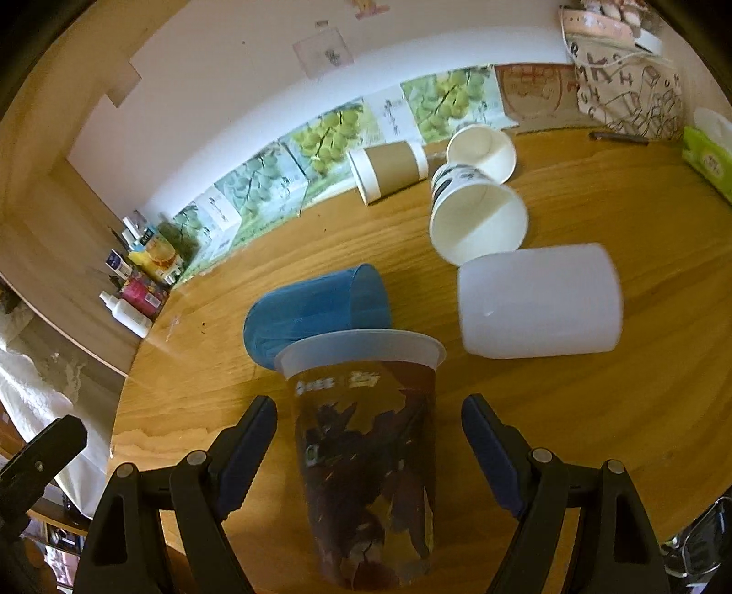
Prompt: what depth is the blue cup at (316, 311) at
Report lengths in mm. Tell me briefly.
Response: 171 mm.

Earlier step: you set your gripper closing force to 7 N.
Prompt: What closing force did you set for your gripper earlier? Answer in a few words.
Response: 7 N

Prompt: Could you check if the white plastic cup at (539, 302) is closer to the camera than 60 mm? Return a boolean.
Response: False

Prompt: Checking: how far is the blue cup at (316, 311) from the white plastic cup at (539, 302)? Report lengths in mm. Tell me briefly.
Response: Roughly 127 mm in a straight line.

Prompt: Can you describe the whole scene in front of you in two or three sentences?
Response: A printed brown cup stands upright between my black gripper fingers, over a wooden table. Several other cups lie on their sides beyond it, including a translucent blue one, a cloudy white one and some paper cups. Along the back are a white wall with pictures of green grapes, a patterned bag and, off to the left, a few small bottles.

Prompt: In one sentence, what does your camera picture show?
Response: It shows a gripper's two black fingers on either side of an upright cup, with more cups lying on a wooden table behind it.

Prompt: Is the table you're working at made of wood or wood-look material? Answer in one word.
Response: Yes

